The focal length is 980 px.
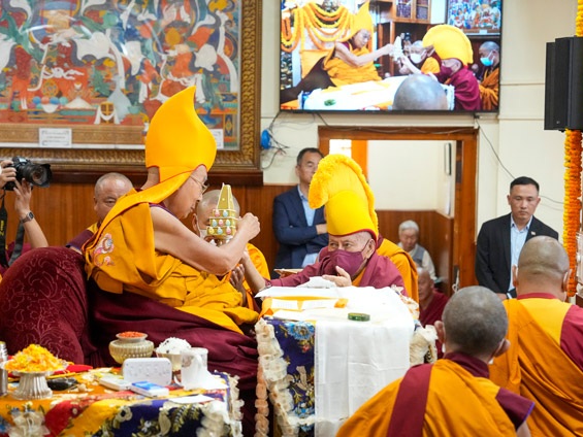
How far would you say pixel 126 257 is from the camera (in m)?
3.99

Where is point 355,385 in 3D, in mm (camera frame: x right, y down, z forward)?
(246, 646, 3803)

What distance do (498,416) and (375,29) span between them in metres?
5.81

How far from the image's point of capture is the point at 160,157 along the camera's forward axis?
430 cm

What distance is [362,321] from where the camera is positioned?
3.83 m

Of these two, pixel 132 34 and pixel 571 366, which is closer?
pixel 571 366

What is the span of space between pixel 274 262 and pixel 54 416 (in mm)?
5104

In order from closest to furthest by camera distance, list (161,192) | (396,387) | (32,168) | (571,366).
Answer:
(396,387)
(571,366)
(161,192)
(32,168)

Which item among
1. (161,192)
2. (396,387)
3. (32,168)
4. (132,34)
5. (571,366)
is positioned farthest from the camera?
(132,34)

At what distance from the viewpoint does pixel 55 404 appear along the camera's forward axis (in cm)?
302

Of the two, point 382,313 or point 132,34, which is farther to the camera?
point 132,34

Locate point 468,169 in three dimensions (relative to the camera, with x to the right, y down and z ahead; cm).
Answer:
(151, -42, 844)

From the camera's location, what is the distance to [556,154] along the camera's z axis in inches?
330

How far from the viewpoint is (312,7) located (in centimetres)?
814

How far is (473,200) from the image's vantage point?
847 centimetres

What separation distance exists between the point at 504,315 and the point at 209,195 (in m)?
2.88

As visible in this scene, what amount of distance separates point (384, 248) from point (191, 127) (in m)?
1.75

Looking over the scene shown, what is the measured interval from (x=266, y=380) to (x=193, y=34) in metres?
4.83

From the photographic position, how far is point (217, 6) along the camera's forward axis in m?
8.12

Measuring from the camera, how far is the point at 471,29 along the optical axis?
820 cm

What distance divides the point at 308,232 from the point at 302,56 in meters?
1.52

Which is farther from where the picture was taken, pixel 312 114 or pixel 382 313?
pixel 312 114

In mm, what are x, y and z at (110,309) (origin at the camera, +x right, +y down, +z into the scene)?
(-766, 388, 4154)
